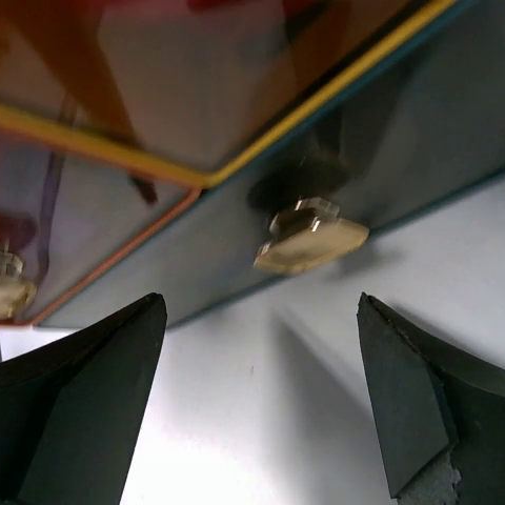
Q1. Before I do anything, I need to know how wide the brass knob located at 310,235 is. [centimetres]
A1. That'd be about 3.5 centimetres.

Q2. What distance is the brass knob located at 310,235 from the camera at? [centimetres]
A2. I'd estimate 13.3 centimetres.

